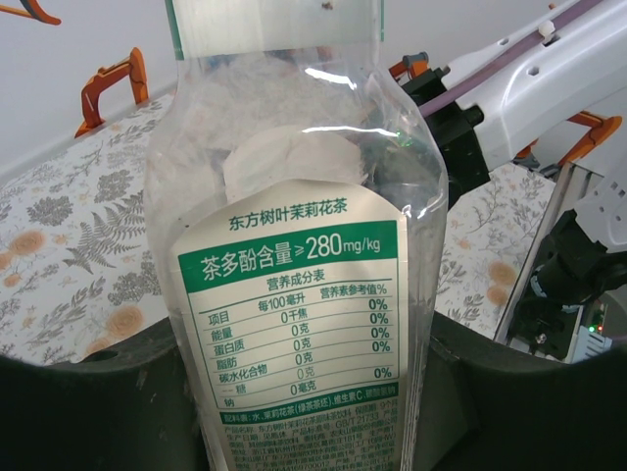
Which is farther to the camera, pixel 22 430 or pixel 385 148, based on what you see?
pixel 385 148

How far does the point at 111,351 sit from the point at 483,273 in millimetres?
549

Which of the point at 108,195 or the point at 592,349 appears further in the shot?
the point at 108,195

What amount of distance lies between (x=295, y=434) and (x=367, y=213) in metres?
0.049

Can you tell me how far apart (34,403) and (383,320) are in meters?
0.057

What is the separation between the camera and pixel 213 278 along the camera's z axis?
6.8cm

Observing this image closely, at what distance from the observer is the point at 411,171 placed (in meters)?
0.073

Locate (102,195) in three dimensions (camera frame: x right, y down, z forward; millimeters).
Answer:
(-314, -61, 578)

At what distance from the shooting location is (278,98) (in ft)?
0.223

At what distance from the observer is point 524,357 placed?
0.240 ft

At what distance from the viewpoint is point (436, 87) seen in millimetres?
247

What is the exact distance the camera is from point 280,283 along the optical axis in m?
0.071

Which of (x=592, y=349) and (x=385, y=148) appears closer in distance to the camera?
(x=385, y=148)

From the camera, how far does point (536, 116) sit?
0.735 ft

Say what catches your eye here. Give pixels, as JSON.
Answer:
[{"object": "clear bottle", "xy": [295, 196]}]

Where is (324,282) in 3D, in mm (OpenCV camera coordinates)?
(3, 9, 72)

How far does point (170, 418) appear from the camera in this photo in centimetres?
7.7

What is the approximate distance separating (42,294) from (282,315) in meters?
0.521
